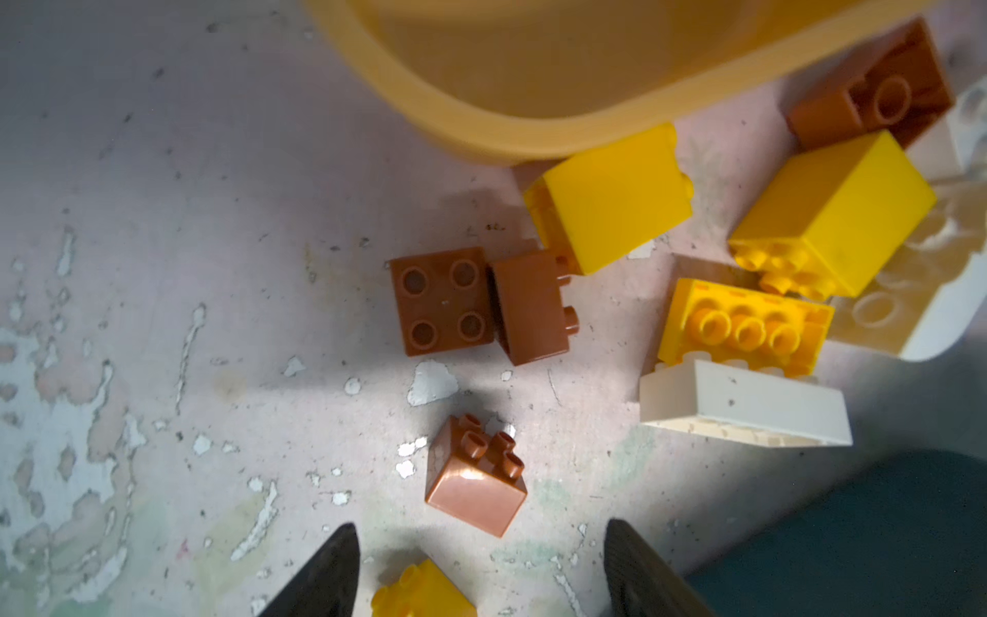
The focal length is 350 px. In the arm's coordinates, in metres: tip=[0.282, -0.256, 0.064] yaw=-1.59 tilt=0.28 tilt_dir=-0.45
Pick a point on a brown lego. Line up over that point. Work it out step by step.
Brown lego: at (474, 483)
Spot straight below the gripper: (470, 477)
Offset right in the image ≈ 0.001 m
Offset up in the image ≈ -0.002 m
Image right, in the arm's axes = (cos(yaw), sin(yaw)) = (cos(-1.59), sin(-1.59)) = (-0.019, -1.000)
Image up, in the arm's axes = (-sin(yaw), cos(yaw)) = (1.000, -0.019)
Move = offset right · image right + offset up · image up = 0.001 · (-0.019, -1.000) + (-0.002) · (1.000, -0.019) = (-0.002, -0.001) m
New position = tip + move = (0.282, -0.256) + (-0.002, -0.001) = (0.280, -0.257) m
Length of the move = √((-0.002)² + (-0.001)²) = 0.002 m
Lined up already (within 0.02 m)? 0.002 < 0.02, so yes
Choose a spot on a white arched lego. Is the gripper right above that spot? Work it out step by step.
White arched lego: at (725, 401)
Spot straight below the gripper: (470, 477)
Offset right in the image ≈ 0.090 m
Offset up in the image ≈ 0.022 m
Image right, in the arm's axes = (cos(yaw), sin(yaw)) = (cos(-1.59), sin(-1.59)) = (-0.019, -1.000)
Image up, in the arm's axes = (-sin(yaw), cos(yaw)) = (1.000, -0.019)
Move = offset right · image right + offset up · image up = 0.090 · (-0.019, -1.000) + 0.022 · (1.000, -0.019) = (0.020, -0.090) m
New position = tip + move = (0.282, -0.256) + (0.020, -0.090) = (0.302, -0.346) m
Length of the move = √(0.020² + (-0.090)²) = 0.092 m
Lined up (within 0.02 m)? 0.092 ≥ 0.02, so no
